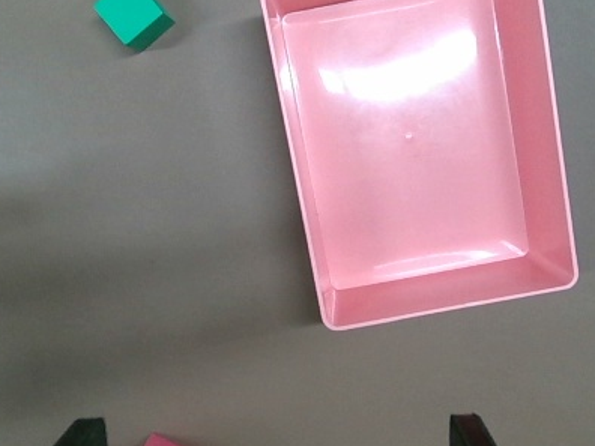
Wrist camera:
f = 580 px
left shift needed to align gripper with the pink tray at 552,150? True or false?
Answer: False.
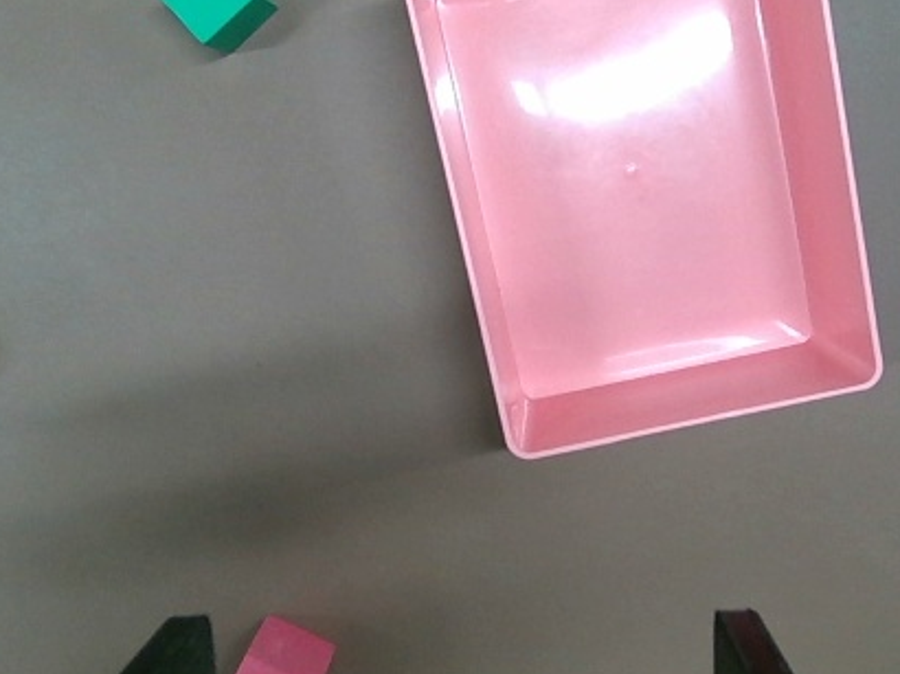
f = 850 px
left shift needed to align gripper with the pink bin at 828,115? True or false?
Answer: False.
